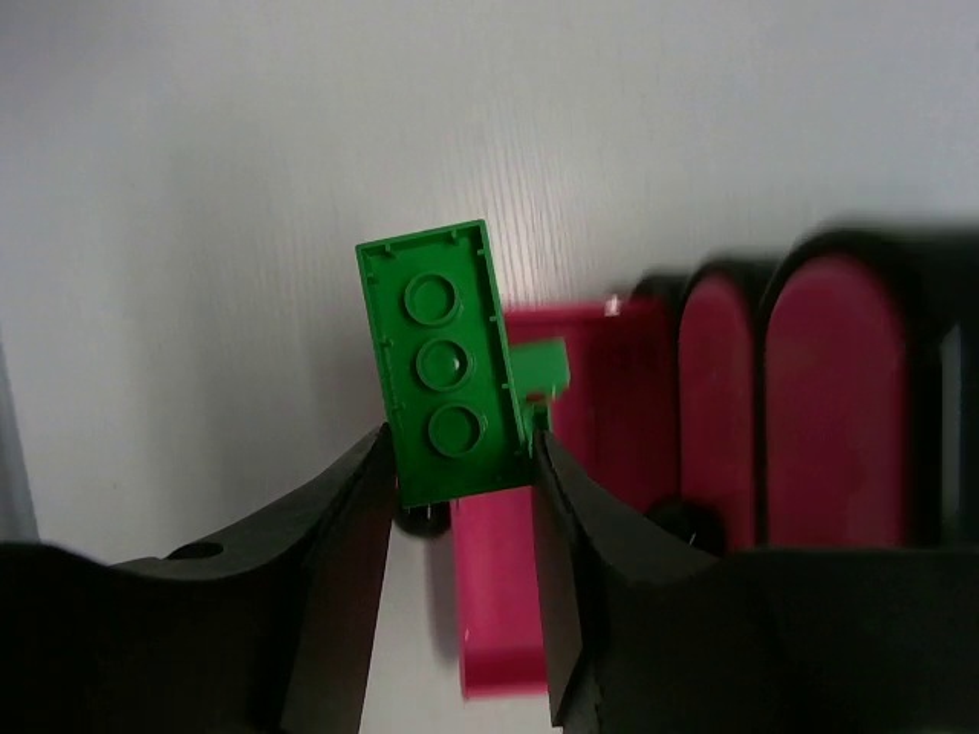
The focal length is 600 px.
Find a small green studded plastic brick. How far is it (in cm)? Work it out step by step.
Location: (453, 405)
Edge pixels: (422, 232), (469, 494)
Size in pixels = sqrt((469 - 422)^2 + (494 - 232)^2) = 266 px
Physical size ≈ 6.4 cm
Depth = focal length * physical size / size in pixels = 600 * 6.4 / 266 = 14.4 cm
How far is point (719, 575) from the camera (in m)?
0.039
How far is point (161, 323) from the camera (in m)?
0.273
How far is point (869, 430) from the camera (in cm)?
13.3
